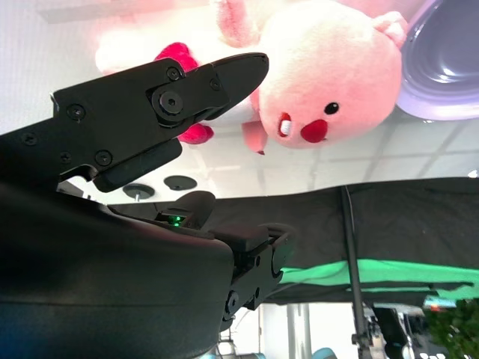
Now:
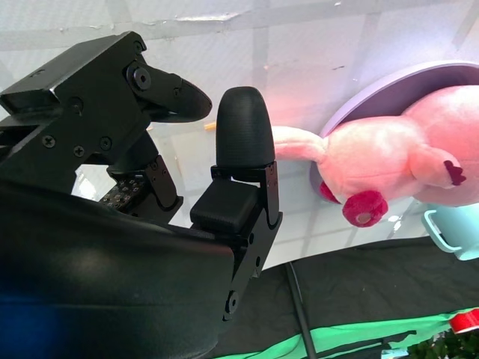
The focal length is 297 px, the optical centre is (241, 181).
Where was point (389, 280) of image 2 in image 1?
[457, 228]
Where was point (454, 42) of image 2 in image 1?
out of view
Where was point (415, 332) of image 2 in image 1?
[472, 284]
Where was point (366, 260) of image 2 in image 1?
[434, 203]
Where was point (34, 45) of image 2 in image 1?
out of view
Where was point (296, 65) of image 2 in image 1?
out of view
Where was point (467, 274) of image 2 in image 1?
out of view
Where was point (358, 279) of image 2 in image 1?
[421, 220]
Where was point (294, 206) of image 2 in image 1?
hidden
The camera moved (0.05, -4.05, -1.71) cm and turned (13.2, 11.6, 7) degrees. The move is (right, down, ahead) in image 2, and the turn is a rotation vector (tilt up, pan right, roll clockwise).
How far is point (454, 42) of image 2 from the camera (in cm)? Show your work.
Match in image 1: out of view, so can't triangulate
Depth ≈ 25.1 cm
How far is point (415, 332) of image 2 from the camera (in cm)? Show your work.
Match in image 1: (472, 284)
Lens distortion: small
With the camera's turn undone = (472, 284) rotated by (-13.2, -11.6, -7) degrees = (418, 323)
Parallax in y = 323 − 332 = -9 px, too small to triangulate
Depth ≈ 98.8 cm
